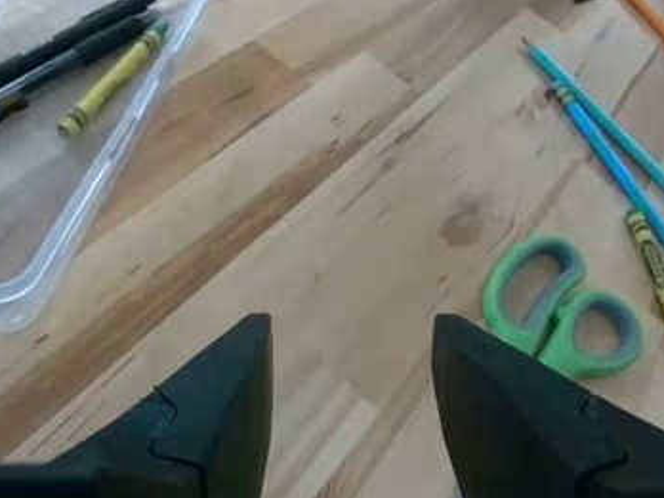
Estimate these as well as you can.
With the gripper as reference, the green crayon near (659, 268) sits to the right.
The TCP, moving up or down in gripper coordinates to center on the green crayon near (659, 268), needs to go 2.8 inches down.
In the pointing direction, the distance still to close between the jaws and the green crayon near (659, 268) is 8.1 inches.
